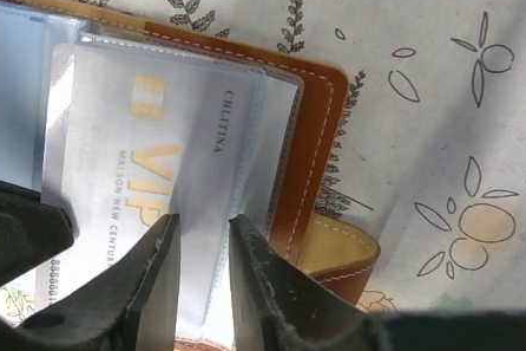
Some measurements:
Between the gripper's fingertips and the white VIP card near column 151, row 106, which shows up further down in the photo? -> The gripper's fingertips
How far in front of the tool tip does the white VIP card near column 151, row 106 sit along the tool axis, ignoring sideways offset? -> 19 millimeters
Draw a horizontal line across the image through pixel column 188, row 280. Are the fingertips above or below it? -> Above
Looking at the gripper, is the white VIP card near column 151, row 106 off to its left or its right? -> Left
